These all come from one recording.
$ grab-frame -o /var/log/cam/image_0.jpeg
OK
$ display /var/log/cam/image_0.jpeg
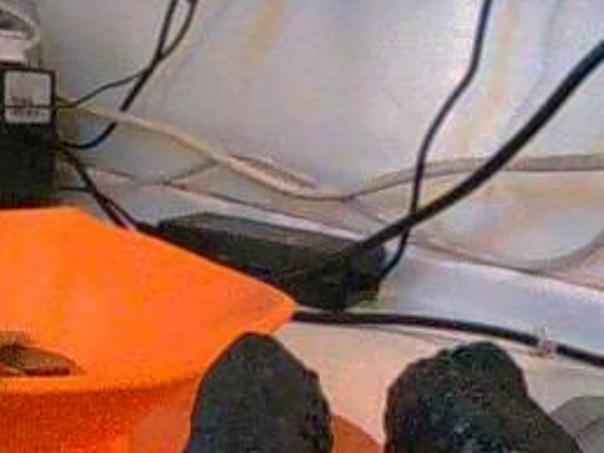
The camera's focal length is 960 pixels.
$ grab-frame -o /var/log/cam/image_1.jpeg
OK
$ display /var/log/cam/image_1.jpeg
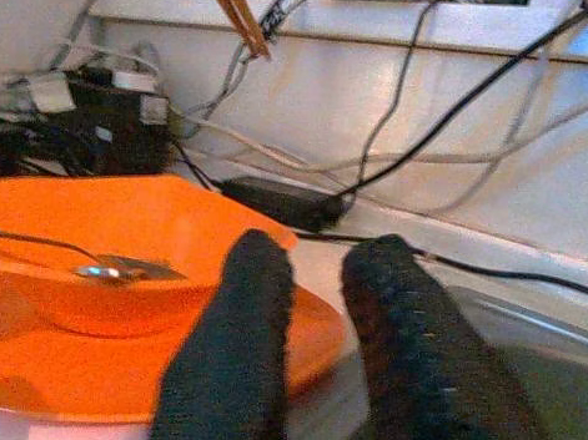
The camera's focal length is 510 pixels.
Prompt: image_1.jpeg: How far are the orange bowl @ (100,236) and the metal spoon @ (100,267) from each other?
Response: 13.9 centimeters

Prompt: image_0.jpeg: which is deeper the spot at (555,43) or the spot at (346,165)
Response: The spot at (346,165)

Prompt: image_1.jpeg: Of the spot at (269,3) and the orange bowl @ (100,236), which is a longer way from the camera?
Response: The spot at (269,3)

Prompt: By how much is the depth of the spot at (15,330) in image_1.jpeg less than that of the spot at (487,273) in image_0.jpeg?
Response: 26.6 centimeters

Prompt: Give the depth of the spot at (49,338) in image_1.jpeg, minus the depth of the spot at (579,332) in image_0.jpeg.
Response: -23.2 centimeters

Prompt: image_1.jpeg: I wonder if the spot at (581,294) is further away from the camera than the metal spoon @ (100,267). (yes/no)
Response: Yes

